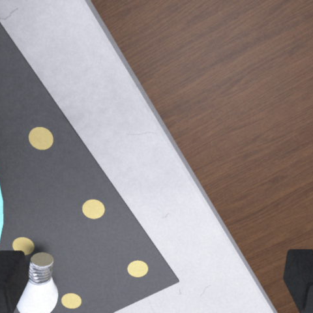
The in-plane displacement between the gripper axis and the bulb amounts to 70 millimetres left and 64 millimetres down.
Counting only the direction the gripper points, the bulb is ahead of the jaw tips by 61 millimetres.
